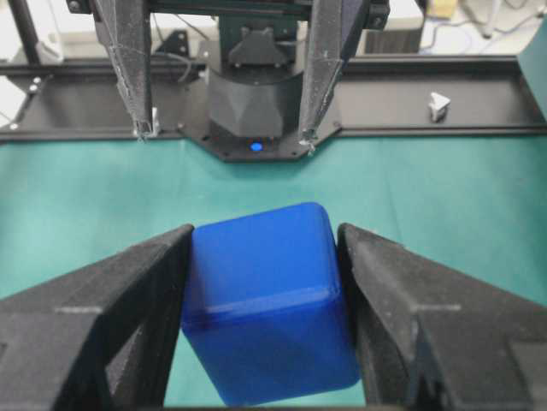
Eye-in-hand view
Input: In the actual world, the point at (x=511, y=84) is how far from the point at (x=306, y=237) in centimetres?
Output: 64.0 cm
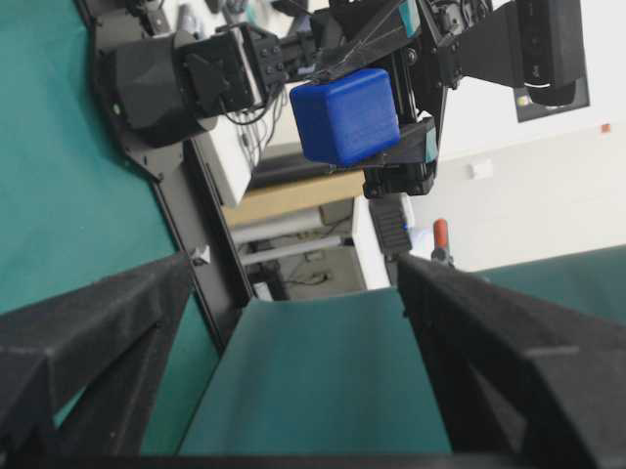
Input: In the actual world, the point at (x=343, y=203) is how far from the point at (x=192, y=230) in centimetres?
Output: 103.2 cm
